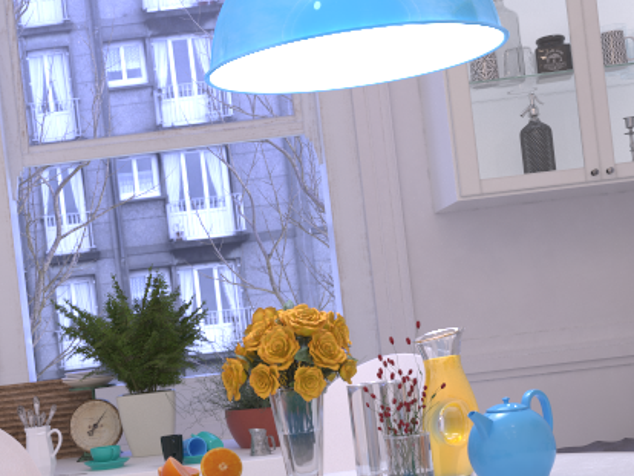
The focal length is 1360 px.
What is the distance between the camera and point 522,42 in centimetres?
404

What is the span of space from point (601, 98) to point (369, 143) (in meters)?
0.73

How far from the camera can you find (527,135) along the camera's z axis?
4.02 metres

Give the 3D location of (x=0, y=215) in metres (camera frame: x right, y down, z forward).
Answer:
(-1.01, -0.08, 4.29)

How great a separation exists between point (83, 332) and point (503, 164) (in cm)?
130

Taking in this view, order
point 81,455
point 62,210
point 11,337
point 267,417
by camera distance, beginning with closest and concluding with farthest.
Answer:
point 267,417
point 81,455
point 11,337
point 62,210

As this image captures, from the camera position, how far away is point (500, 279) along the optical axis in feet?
14.4

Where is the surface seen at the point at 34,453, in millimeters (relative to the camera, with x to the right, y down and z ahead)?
(-711, 544, 3354)

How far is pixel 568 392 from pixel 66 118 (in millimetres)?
1837

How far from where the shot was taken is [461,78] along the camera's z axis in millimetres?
4013

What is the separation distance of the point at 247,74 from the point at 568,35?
5.08 ft

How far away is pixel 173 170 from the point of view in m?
7.66

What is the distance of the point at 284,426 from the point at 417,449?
0.30m

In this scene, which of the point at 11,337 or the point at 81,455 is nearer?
the point at 81,455

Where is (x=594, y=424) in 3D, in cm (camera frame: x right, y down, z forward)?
(87, 59, 438)

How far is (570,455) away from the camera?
2613 millimetres

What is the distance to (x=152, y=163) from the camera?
7.66 m

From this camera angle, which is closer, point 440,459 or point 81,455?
point 440,459

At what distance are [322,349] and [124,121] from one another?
7.52ft

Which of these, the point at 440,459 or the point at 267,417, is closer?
the point at 440,459

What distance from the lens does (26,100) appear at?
175 inches

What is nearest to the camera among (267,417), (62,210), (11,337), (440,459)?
(440,459)

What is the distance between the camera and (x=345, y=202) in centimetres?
439
